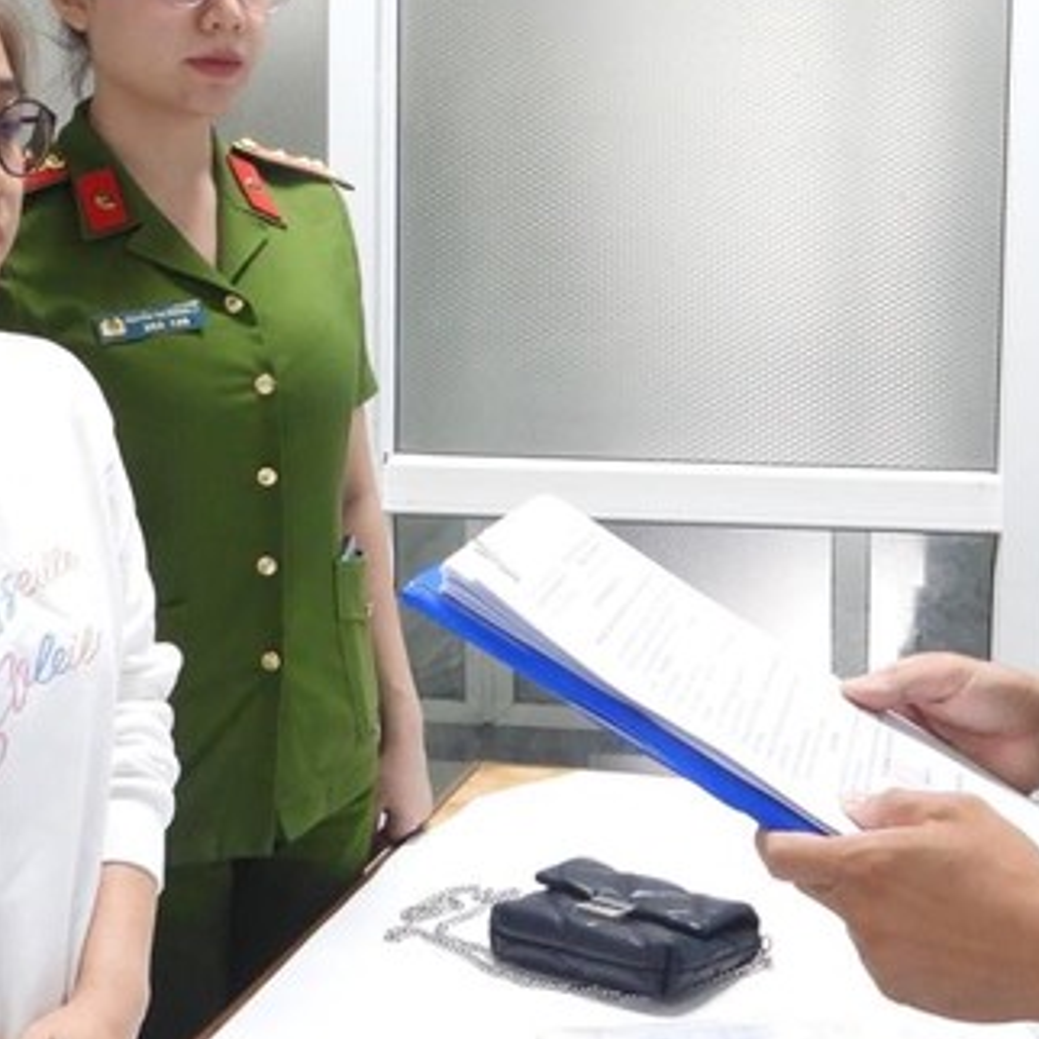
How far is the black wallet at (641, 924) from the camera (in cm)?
153.1
